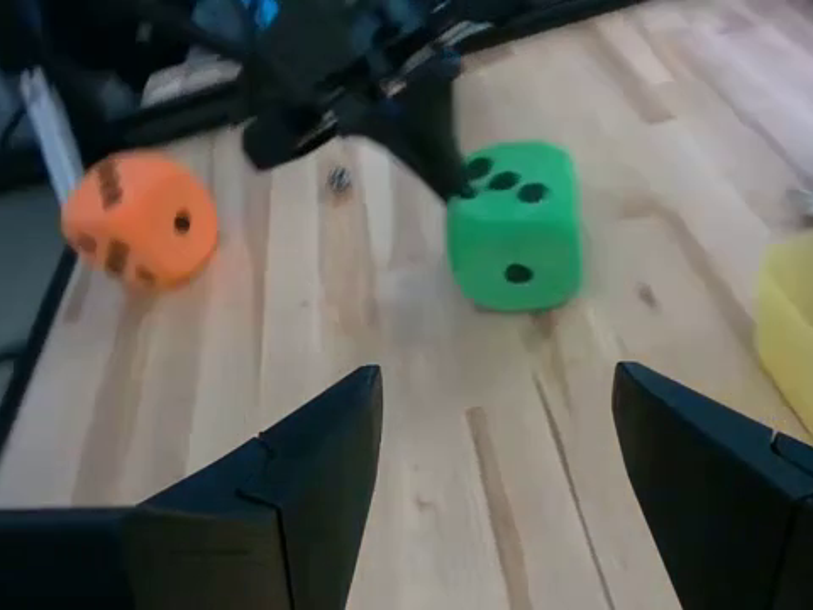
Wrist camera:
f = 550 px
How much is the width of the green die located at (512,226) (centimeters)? 7.5
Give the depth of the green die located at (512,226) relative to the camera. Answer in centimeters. 30.2
